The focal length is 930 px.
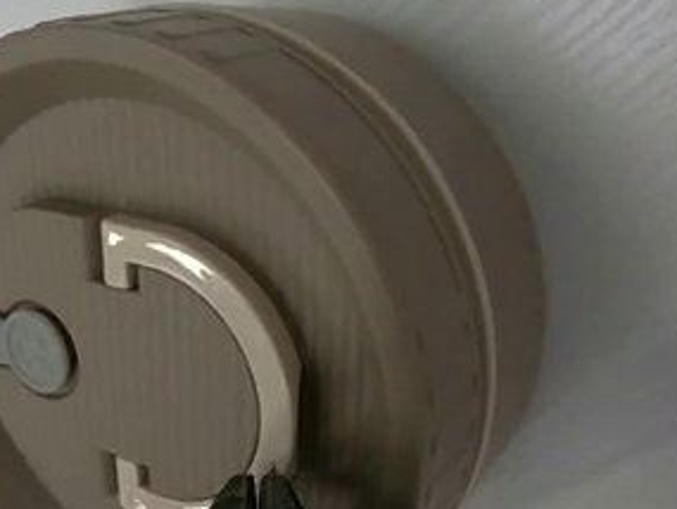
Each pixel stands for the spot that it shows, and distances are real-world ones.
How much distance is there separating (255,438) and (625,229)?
0.078m

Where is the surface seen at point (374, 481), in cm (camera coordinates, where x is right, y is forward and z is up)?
(0.5, 13.7, -3.4)

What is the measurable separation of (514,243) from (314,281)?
0.154 feet

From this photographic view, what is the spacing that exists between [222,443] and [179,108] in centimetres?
5.3

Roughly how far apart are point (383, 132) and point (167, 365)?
5.1 cm

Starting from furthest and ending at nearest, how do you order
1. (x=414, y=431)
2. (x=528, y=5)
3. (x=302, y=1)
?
1. (x=302, y=1)
2. (x=528, y=5)
3. (x=414, y=431)

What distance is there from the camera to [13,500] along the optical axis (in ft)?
0.593

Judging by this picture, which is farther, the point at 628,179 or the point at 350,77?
the point at 628,179

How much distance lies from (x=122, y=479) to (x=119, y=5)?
11.0 cm

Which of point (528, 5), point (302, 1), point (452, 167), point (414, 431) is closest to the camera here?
point (414, 431)

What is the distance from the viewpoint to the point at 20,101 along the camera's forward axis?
0.507 feet

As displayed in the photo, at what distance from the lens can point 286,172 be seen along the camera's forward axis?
130 millimetres

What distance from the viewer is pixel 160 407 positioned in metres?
0.154

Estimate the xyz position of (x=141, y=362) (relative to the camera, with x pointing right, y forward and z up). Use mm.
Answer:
(-33, 154, -18)

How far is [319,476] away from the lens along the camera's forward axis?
0.143 m

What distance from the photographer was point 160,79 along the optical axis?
0.451 ft

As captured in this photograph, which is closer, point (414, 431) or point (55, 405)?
point (414, 431)

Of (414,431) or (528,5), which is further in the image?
(528,5)

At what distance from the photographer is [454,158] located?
155 mm

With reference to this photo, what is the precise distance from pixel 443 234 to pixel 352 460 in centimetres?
3.6

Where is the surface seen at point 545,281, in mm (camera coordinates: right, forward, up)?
(39, 182, -6)

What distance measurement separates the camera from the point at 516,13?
0.174 meters

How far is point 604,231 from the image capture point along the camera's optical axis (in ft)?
0.572
